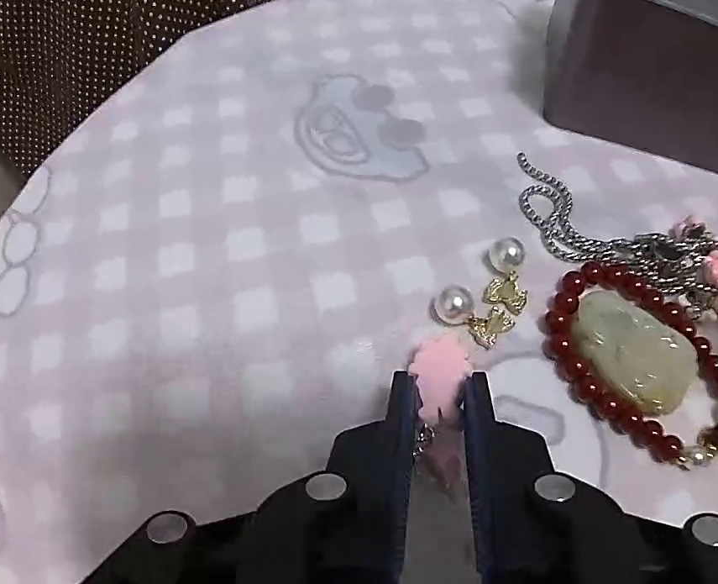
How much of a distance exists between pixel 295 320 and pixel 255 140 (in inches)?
3.08

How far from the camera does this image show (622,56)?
0.154 meters

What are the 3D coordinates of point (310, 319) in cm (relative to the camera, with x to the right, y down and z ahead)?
(-1.4, 0.8, 14.9)

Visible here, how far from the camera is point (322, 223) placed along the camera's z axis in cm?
16.7

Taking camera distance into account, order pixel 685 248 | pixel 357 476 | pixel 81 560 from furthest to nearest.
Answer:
pixel 685 248 → pixel 81 560 → pixel 357 476

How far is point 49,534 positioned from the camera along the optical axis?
0.114m

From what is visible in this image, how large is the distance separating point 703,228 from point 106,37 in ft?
2.027

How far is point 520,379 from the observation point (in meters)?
0.138

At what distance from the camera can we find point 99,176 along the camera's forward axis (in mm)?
180

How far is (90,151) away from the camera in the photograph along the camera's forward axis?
0.188 metres

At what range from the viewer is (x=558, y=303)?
0.146 metres

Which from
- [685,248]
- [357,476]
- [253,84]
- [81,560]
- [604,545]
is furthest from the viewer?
[253,84]

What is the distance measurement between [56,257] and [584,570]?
0.179 metres

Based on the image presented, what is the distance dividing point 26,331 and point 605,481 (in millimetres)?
182

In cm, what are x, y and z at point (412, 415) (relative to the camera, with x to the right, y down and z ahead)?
(1.1, 2.7, 10.9)

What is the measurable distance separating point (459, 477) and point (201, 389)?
7.3 cm

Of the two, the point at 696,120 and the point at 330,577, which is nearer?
the point at 330,577

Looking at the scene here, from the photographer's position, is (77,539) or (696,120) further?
(696,120)

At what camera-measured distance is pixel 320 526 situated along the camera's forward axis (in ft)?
0.247

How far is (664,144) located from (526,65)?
75 millimetres

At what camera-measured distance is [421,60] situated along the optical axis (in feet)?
0.702

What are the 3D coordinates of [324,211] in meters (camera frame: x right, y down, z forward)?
(-0.012, -0.026, 0.169)
